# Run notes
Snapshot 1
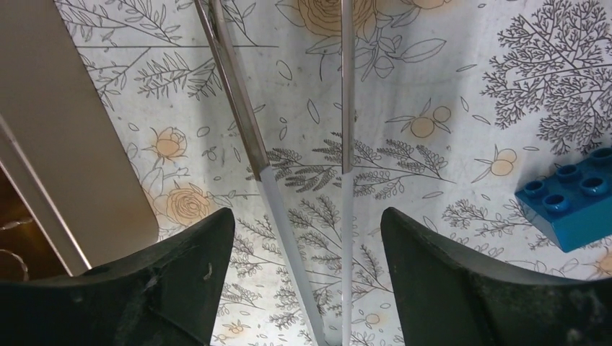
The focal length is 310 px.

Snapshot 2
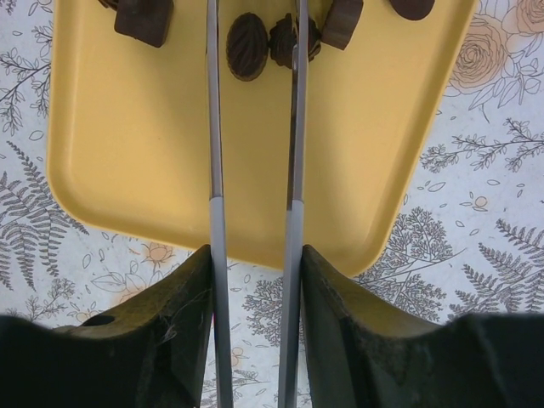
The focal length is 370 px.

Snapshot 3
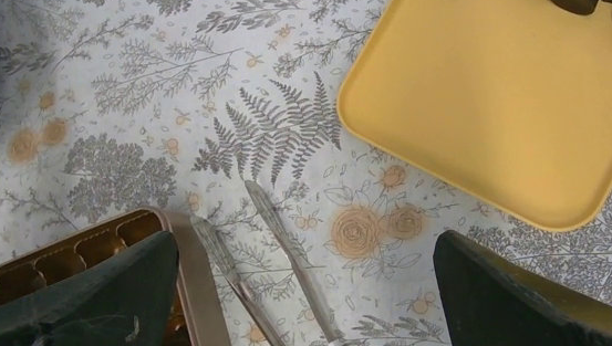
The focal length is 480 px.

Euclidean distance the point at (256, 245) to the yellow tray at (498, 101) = 23.6 cm
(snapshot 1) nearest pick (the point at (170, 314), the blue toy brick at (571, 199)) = the point at (170, 314)
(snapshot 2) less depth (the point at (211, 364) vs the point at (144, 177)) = the point at (144, 177)
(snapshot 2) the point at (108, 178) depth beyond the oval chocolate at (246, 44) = 3.3 cm
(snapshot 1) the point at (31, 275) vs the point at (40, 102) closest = the point at (40, 102)
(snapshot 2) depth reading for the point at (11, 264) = 26.0 cm
